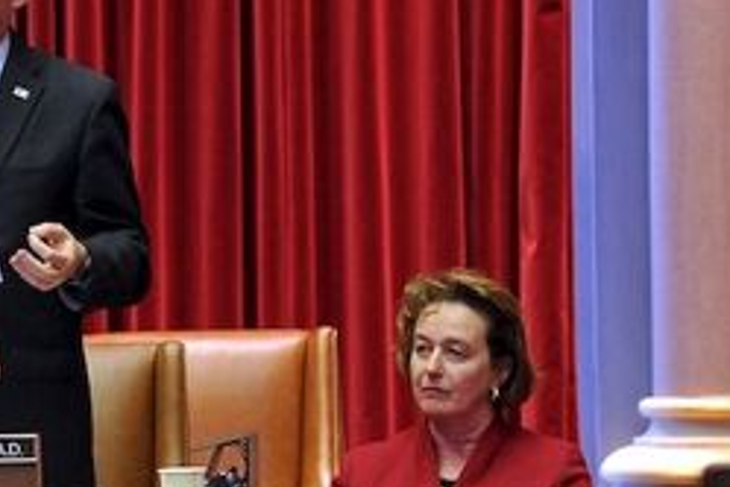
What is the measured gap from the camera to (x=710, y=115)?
12.1 metres

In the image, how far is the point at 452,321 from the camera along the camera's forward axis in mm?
10270

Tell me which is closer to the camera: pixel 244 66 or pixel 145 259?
pixel 145 259

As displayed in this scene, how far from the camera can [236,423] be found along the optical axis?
11790 mm

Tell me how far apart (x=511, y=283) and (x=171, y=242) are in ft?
2.66

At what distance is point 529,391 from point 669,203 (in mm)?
1812

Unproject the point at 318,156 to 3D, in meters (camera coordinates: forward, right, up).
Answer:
(13.62, -0.11, 0.20)

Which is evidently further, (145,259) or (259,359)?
(259,359)

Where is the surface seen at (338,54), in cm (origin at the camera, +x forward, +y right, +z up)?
(1354, -6, 44)

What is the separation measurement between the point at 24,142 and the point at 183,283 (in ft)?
12.5

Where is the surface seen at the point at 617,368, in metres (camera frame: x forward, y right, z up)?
(12.91, 0.56, -0.28)

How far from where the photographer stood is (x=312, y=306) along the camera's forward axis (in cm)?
1355

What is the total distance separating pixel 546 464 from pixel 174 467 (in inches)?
26.2

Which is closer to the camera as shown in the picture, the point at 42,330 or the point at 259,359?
the point at 42,330

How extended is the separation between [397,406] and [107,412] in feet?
8.11

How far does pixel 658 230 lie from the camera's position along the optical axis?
12.2 m

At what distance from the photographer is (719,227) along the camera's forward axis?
39.6ft

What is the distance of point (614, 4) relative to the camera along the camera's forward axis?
13024 mm

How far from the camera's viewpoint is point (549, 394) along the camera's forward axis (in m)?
13.2

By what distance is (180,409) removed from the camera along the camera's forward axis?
10.9m

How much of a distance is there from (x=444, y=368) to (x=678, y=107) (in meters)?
2.04
